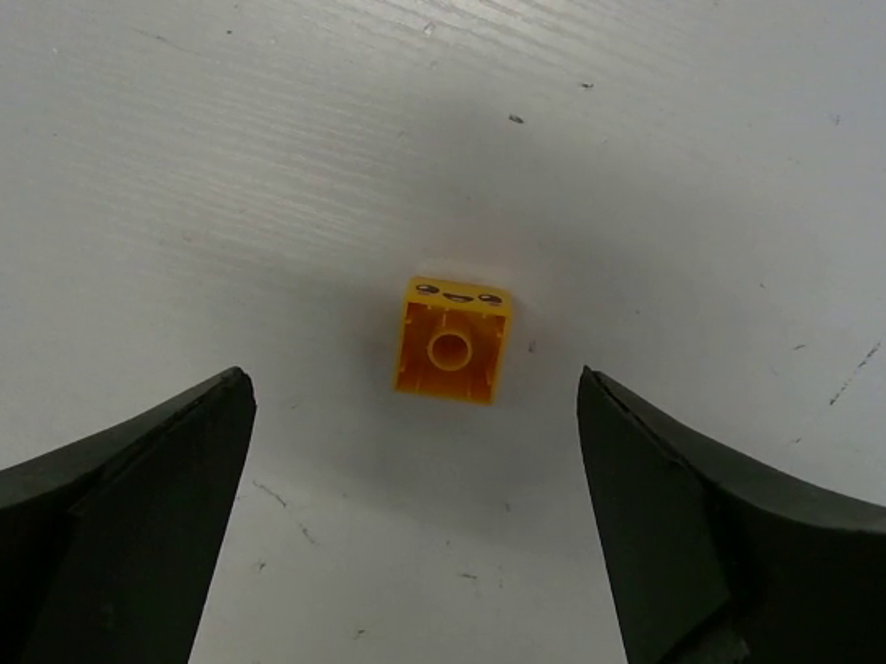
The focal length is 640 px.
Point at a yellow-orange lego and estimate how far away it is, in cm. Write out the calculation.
Position in the image: (457, 323)
Edges: (444, 398), (461, 284)
Span in pixels = √((461 - 444)² + (398 - 284)²) = 115 px
Physical span ≈ 3.5 cm
Depth = focal length × physical span / span in pixels = 640 × 3.5 / 115 = 19.5 cm
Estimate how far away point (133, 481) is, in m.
0.094
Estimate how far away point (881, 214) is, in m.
0.193
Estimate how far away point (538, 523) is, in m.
0.241
